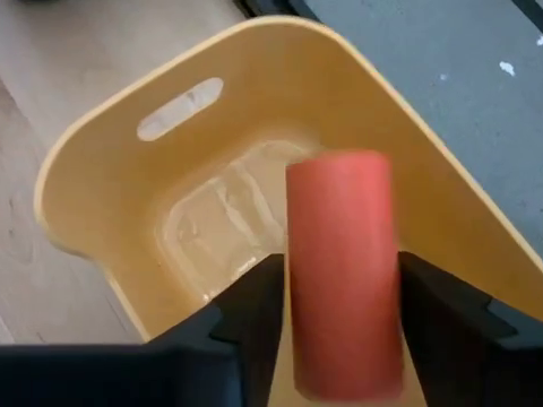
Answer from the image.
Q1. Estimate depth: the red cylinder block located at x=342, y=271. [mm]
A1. 88 millimetres

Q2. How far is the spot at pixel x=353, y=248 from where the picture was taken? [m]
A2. 0.087 metres

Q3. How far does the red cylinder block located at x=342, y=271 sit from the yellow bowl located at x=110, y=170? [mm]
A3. 84 millimetres

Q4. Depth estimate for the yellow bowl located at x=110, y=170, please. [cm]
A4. 12.5 centimetres

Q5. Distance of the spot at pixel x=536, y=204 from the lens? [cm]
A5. 95.3 centimetres

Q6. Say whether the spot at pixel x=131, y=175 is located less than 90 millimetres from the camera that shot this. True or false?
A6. False

